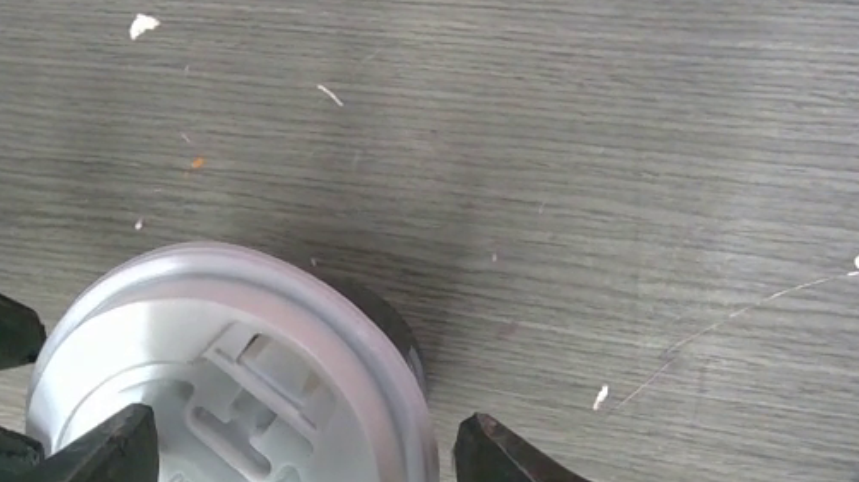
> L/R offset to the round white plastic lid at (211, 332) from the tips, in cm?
1.7cm to the left
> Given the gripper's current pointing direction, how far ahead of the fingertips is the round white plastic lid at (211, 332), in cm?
0.8cm
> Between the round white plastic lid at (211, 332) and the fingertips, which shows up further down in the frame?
the fingertips
